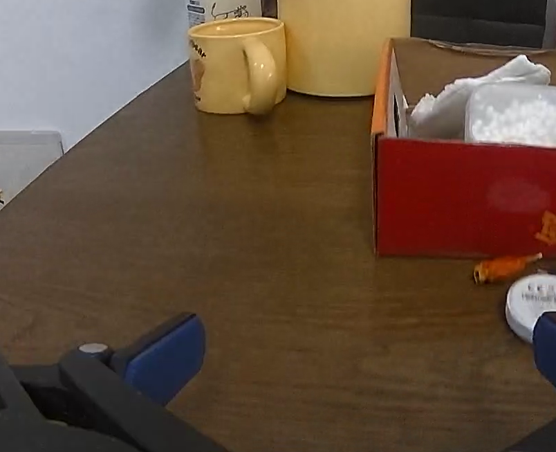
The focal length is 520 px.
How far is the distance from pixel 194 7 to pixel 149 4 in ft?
0.755

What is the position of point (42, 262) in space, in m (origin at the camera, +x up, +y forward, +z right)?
(-0.025, 0.301, -0.149)

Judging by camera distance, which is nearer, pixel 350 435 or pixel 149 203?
pixel 350 435

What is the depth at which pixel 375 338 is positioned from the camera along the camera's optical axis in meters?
0.227

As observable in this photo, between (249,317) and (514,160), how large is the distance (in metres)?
0.148

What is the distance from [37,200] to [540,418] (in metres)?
0.361

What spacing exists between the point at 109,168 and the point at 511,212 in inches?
12.01

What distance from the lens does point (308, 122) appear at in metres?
0.449

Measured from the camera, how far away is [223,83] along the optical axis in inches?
18.26

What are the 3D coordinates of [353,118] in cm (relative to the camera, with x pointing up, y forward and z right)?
(9.6, 45.1, 6.6)

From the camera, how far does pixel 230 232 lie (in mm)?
311

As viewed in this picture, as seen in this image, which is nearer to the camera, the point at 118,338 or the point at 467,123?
the point at 118,338

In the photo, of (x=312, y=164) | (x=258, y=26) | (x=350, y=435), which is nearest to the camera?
(x=350, y=435)

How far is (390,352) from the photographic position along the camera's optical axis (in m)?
0.219

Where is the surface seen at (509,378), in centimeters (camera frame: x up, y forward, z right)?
(-6.6, 19.6, 9.5)

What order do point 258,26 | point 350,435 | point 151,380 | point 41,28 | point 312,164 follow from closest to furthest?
point 151,380 < point 350,435 < point 312,164 < point 258,26 < point 41,28

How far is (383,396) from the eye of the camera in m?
0.199

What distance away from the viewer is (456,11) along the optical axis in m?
0.553

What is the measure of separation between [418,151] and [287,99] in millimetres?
288

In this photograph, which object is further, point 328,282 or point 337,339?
point 328,282

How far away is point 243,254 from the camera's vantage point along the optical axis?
0.292 metres

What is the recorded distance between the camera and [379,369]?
0.212 m

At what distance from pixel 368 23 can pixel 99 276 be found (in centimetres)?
33.9
